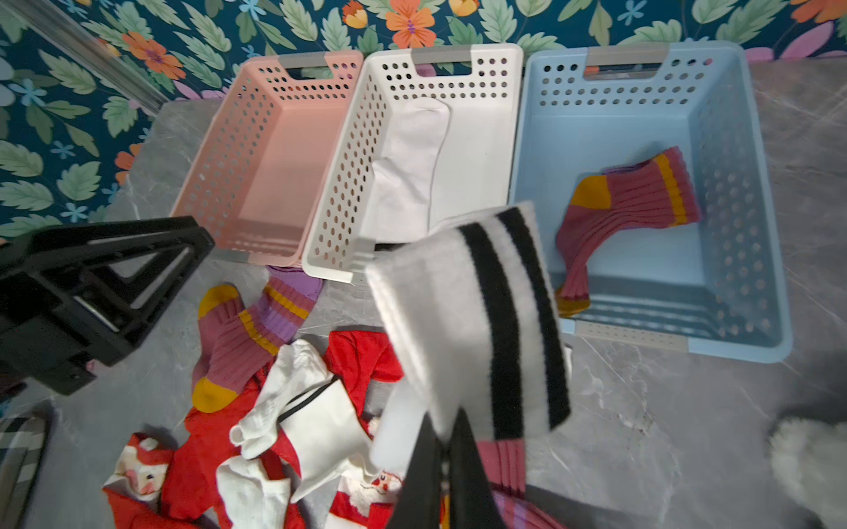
[request] To slide the blue basket near (x=686, y=285) to the nearest side edge of the photo, which way should it move, left or right?
[reply] Right.
[request] To slide the blue basket near (x=686, y=285) to the horizontal centre of the photo, which way should it move, left or right?
[reply] Left.
